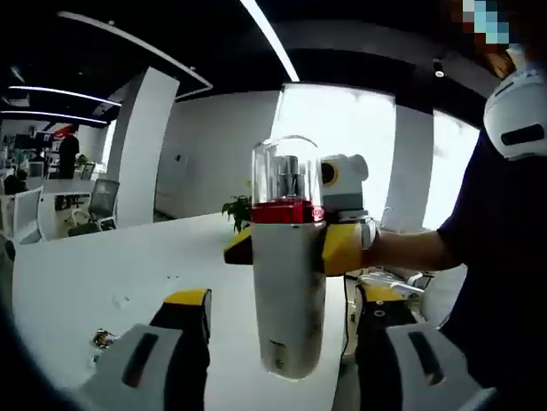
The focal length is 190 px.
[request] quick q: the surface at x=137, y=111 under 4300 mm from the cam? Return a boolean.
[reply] true
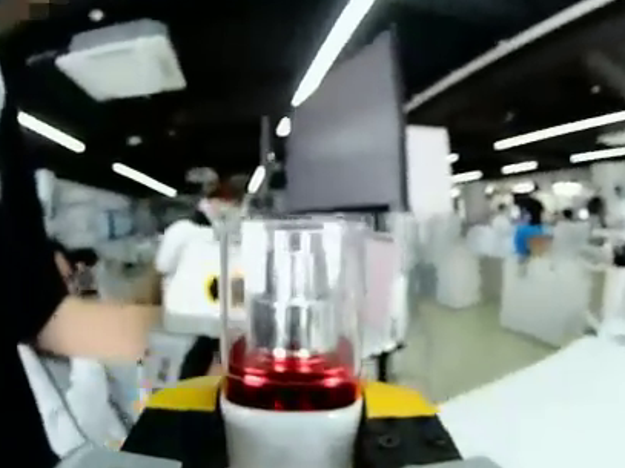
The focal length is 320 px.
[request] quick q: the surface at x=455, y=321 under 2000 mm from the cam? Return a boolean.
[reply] false
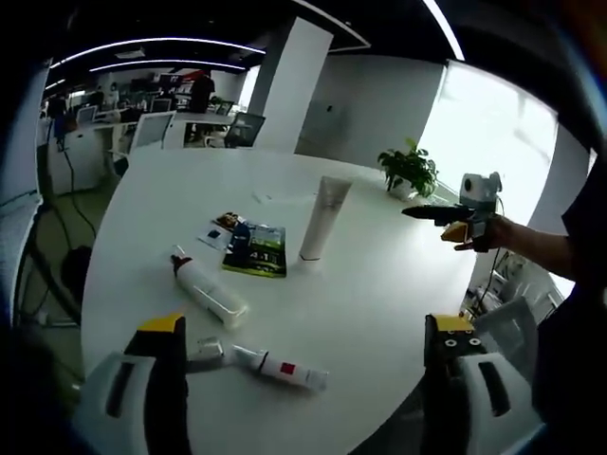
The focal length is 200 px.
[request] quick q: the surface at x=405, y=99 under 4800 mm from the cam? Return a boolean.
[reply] true
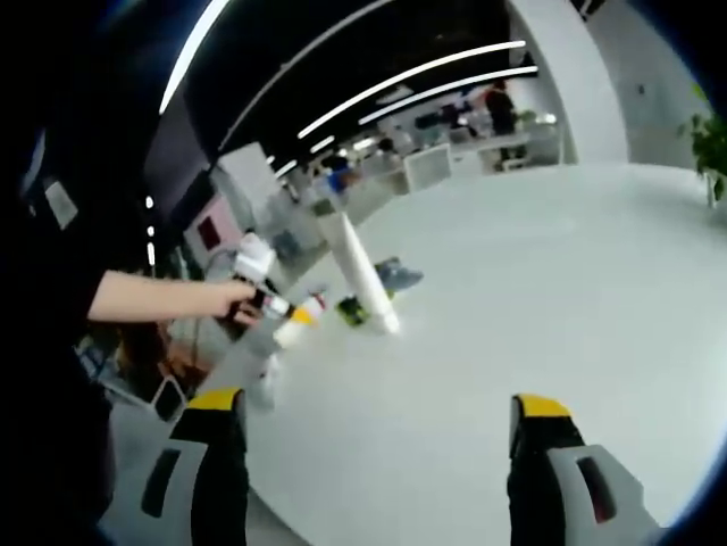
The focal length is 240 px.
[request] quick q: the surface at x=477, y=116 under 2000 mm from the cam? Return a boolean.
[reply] false
